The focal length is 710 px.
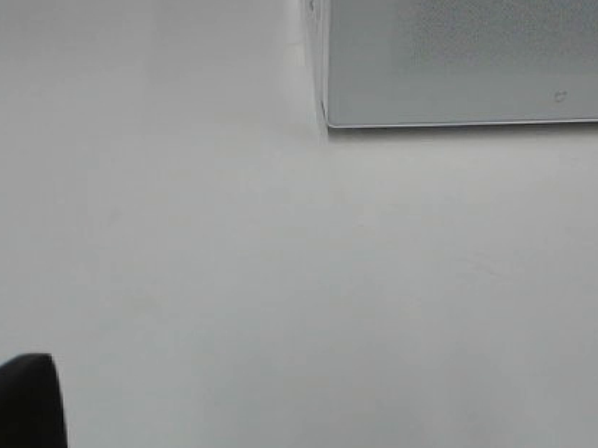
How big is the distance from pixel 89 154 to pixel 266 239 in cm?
15.5

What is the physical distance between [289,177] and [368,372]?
0.534ft

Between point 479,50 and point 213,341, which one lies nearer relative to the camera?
point 213,341

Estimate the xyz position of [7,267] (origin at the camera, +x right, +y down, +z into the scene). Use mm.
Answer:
(-179, 27, 456)

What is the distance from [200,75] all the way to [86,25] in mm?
128

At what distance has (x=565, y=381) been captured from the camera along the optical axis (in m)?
0.381

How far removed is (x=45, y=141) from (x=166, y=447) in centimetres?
26.5

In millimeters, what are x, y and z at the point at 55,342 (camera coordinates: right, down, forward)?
(-138, 67, 417)

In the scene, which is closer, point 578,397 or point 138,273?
point 578,397

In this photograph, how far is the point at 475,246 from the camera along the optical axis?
44.7 cm

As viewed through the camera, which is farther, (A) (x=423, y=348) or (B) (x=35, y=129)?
(B) (x=35, y=129)

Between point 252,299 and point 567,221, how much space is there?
0.211m

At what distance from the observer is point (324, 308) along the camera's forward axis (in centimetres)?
42.3

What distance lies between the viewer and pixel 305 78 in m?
0.573

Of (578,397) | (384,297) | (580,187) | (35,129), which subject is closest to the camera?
(578,397)

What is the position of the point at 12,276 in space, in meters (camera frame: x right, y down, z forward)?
(-0.174, 0.032, 0.451)

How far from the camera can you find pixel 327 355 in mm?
402

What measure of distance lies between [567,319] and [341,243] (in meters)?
0.145

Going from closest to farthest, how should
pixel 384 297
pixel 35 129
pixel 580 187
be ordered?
pixel 384 297, pixel 580 187, pixel 35 129

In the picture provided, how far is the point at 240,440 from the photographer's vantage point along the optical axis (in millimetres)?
371

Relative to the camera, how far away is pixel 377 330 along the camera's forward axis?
41.0cm

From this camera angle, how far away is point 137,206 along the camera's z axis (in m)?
0.486

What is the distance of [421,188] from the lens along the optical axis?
0.484m
